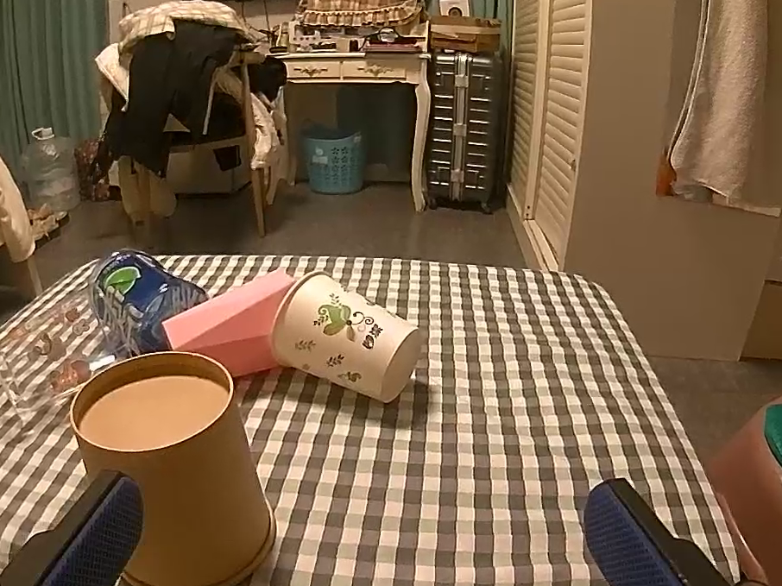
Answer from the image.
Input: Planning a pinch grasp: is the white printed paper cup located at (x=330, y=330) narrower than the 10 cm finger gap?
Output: Yes
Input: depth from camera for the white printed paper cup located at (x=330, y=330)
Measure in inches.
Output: About 13 in
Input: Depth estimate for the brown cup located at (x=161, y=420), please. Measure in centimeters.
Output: About 20 cm
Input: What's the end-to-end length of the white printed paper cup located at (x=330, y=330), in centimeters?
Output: About 9 cm
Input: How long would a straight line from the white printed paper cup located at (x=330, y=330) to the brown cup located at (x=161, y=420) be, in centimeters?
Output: About 14 cm
